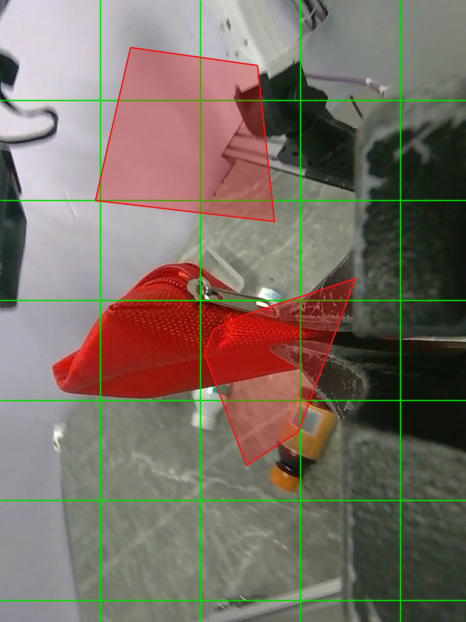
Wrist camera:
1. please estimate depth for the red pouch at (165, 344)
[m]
Estimated at 0.121 m.
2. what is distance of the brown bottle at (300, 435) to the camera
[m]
Estimated at 0.362 m.
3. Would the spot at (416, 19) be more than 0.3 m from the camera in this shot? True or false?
True
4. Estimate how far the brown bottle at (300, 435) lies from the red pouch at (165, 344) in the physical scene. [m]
Approximately 0.277 m.
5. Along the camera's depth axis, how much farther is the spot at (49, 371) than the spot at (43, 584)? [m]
Roughly 0.236 m farther from the camera.
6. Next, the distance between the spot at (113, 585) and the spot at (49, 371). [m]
approx 0.447 m
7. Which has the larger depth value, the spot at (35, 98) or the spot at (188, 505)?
Looks like the spot at (35, 98).
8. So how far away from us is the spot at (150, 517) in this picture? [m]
Approximately 0.527 m.
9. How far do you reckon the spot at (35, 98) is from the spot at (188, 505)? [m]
Roughly 0.646 m in a straight line.
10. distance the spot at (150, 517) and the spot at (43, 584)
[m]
Looks like 0.228 m.
